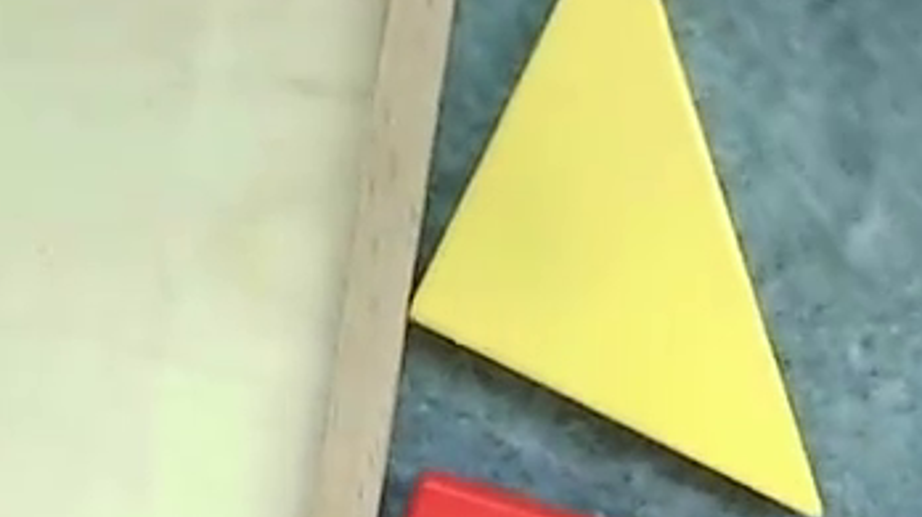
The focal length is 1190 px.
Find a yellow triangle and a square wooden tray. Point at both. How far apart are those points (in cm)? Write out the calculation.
Yellow triangle: at (589, 266), depth ≈ 17.6 cm
Square wooden tray: at (22, 120), depth ≈ 18.1 cm
Gap in the image plane ≈ 8.8 cm
Depth gap = 18.1 - 17.6 = 0.5 cm
Total distance = √(gap in the image plane² + depth gap²) = √(8.8² + 0.5²) = 8.8 cm
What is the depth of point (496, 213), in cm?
17.6
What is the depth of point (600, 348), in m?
0.177
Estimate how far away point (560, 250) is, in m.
0.176
